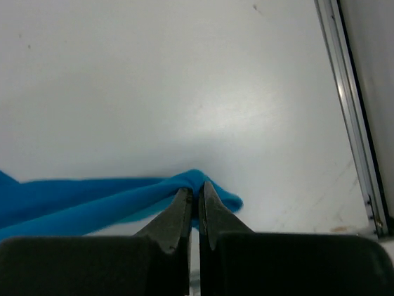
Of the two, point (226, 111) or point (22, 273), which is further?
point (226, 111)

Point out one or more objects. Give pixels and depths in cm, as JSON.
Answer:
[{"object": "metal rail", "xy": [348, 93], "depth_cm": 50.9}]

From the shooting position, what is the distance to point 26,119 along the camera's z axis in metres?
0.520

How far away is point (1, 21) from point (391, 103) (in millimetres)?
723

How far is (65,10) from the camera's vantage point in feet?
1.666

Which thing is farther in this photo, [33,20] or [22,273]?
[33,20]

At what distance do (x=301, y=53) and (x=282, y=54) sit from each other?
3.5cm

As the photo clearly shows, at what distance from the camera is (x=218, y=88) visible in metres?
0.508

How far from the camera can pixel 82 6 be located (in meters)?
0.507

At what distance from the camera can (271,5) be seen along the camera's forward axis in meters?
0.501

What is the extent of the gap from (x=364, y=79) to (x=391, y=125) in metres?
0.099

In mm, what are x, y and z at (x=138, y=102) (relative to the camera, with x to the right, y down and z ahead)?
(-109, -85, 512)

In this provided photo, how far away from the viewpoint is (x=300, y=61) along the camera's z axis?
504mm

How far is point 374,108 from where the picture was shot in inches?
20.37

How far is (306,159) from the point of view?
511mm

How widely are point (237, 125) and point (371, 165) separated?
0.268 m

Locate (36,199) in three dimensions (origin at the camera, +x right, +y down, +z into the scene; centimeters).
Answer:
(-29.6, 9.5, 50.7)
